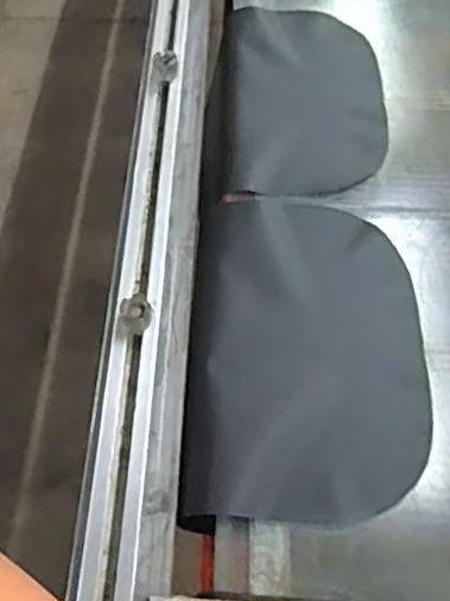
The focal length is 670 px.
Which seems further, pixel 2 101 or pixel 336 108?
pixel 2 101

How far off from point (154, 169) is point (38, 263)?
1023 millimetres

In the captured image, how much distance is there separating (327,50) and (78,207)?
106.7 centimetres

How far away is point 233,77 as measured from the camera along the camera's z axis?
1033mm

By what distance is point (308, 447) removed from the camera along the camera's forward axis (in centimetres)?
70.9

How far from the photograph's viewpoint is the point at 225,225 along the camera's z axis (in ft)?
2.88

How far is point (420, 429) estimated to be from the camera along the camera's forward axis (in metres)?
0.73

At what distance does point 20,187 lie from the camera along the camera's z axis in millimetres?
1974

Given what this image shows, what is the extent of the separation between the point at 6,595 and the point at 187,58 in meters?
0.85

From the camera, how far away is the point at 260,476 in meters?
0.69

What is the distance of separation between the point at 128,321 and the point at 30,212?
1326mm

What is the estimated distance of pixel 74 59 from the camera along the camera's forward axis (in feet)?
7.39

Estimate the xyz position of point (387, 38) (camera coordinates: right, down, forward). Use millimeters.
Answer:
(251, -408, 1087)

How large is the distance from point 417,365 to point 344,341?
83mm

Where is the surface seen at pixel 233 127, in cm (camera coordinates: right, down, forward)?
(1.0, -24.5, 96.7)

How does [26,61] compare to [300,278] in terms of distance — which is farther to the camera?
[26,61]

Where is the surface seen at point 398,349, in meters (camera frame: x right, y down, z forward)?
(0.196, 0.056, 0.785)

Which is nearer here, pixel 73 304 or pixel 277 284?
pixel 277 284

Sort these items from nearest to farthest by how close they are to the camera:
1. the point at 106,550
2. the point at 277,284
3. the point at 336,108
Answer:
1. the point at 106,550
2. the point at 277,284
3. the point at 336,108

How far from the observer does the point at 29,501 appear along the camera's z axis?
1.32 meters

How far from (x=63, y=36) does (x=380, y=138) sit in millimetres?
1640

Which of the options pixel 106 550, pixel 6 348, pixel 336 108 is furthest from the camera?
pixel 6 348

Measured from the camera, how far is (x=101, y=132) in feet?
6.86
